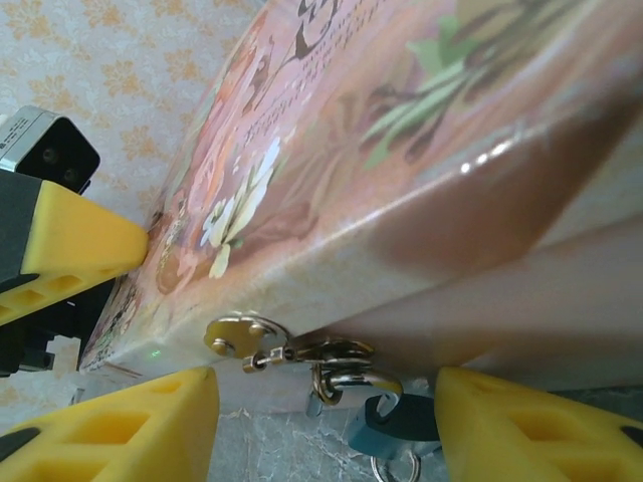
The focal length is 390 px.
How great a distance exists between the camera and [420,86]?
0.048 m

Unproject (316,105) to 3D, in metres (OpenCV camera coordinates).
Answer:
(-0.002, -0.025, 0.073)

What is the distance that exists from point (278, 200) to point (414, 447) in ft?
0.268

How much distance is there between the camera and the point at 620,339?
0.068 metres

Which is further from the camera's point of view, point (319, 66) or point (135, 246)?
point (135, 246)

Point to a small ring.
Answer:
[394,467]

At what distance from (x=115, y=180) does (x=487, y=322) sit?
2.135 feet

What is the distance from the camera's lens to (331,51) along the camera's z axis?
80 millimetres

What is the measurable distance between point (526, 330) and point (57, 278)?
0.142m

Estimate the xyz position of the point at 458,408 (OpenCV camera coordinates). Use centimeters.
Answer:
(2.7, 3.4, 7.9)

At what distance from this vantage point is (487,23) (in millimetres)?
44

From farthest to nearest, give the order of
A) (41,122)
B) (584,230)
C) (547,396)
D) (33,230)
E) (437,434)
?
(41,122) → (33,230) → (437,434) → (547,396) → (584,230)

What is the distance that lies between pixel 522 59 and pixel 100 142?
667mm

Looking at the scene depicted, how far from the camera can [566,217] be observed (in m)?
0.039

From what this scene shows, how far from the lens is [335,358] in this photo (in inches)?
3.08

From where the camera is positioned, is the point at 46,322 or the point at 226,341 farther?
the point at 46,322

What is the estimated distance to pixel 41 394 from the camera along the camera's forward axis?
602mm

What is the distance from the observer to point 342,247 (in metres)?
0.048

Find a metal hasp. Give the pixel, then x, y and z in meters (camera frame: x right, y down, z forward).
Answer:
(236, 336), at (-0.017, 0.019, 0.074)
